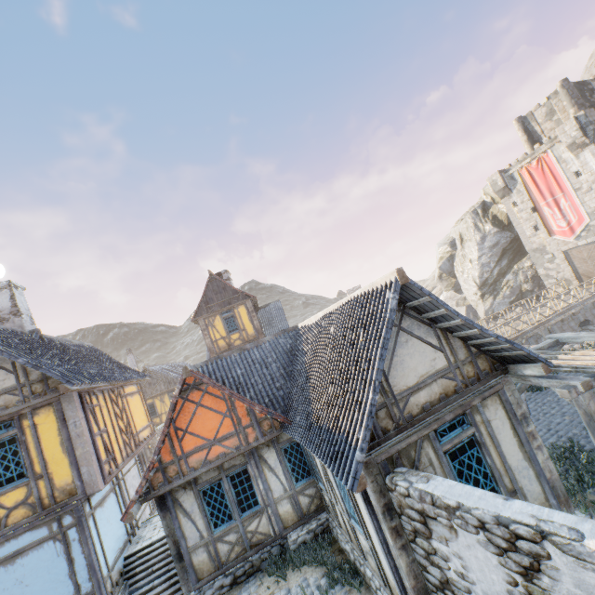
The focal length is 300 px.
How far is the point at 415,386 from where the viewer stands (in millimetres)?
6254

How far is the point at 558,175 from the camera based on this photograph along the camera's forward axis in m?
28.5

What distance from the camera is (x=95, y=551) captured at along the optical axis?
838cm

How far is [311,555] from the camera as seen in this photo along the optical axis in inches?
325

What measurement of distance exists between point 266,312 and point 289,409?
18689 millimetres

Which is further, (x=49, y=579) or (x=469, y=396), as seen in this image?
(x=49, y=579)

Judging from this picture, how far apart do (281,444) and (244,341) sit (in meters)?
12.7

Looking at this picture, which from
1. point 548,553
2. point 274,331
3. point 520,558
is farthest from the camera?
point 274,331

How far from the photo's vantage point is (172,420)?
8805mm

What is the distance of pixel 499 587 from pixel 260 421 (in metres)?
6.70

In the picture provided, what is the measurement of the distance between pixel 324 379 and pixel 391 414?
2.07 m

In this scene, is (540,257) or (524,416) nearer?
(524,416)

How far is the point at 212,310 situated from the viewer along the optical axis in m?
22.3

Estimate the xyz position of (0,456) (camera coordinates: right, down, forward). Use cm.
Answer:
(-830, 445, 831)

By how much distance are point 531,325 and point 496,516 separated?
2408 cm

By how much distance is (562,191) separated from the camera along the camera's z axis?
28562mm

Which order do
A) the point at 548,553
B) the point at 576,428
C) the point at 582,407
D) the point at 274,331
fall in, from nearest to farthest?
the point at 548,553 → the point at 582,407 → the point at 576,428 → the point at 274,331

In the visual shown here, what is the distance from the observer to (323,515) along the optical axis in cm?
952

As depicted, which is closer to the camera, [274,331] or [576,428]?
[576,428]

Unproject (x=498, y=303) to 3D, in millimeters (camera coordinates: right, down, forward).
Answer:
(25752, 773, 38062)

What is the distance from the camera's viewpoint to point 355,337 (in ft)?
22.0

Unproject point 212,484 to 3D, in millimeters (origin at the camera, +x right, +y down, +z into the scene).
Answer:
(-2625, 5780, 9180)

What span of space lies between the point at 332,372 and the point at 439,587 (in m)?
4.08
